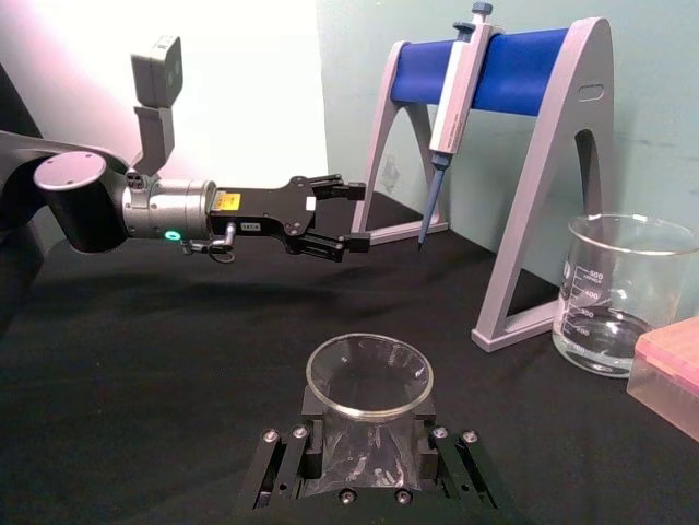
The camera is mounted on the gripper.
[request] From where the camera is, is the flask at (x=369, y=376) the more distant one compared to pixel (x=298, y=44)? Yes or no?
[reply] no
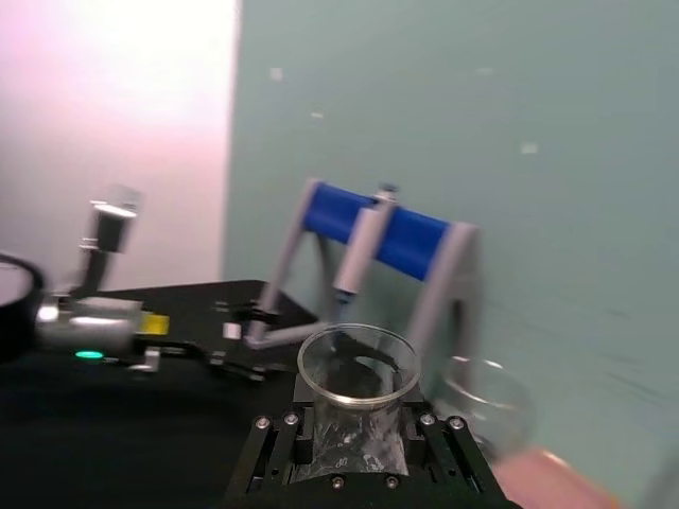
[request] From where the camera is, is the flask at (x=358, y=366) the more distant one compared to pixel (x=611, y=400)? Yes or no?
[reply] no
